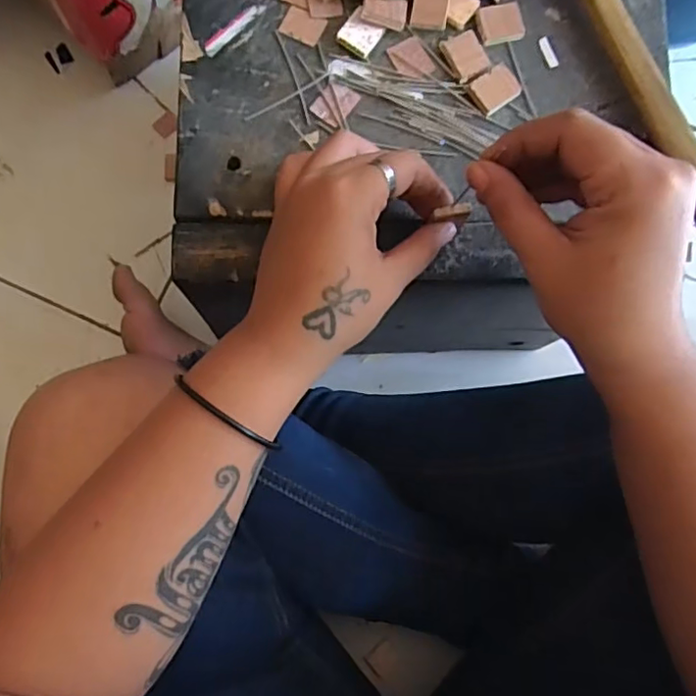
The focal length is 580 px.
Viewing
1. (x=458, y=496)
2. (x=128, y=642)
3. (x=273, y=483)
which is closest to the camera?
(x=128, y=642)

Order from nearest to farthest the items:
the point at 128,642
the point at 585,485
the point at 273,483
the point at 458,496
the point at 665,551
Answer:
the point at 128,642, the point at 665,551, the point at 273,483, the point at 585,485, the point at 458,496

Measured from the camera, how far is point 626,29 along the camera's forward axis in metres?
0.339

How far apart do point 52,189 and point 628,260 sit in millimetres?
501

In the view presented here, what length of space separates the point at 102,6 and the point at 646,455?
1.649 feet

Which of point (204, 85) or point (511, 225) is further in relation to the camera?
point (204, 85)

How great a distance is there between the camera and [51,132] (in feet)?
1.791

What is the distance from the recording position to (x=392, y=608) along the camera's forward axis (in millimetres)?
377

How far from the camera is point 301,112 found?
334 mm

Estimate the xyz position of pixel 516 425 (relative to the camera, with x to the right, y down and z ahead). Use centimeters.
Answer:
(11.4, 5.4, 39.7)

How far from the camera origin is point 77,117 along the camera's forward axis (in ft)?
1.817

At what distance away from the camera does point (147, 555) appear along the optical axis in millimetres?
235

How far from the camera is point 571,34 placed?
355 millimetres

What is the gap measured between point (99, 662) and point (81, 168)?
463mm

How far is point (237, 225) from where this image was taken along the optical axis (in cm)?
31.9

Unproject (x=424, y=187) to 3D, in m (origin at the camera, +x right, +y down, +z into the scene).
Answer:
(0.036, -0.076, 0.285)

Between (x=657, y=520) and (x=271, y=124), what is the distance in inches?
11.16

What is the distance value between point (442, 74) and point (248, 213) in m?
0.136

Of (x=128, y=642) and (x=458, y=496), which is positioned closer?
(x=128, y=642)

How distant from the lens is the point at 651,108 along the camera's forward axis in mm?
331

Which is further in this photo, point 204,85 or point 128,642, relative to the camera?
point 204,85

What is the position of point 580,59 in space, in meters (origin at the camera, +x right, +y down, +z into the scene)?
(0.131, -0.163, 0.351)

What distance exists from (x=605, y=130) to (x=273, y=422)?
0.180 meters
